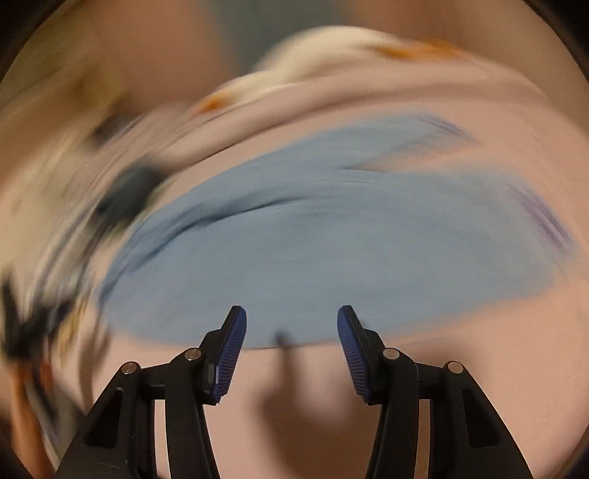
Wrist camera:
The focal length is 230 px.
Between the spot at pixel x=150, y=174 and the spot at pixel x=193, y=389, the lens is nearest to the spot at pixel x=193, y=389.
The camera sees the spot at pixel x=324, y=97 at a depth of 427 mm.
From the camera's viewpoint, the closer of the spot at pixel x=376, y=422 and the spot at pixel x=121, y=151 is the spot at pixel x=376, y=422.
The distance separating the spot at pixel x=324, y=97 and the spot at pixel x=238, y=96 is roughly 367 mm.
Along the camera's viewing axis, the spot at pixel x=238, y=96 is 623 mm out.
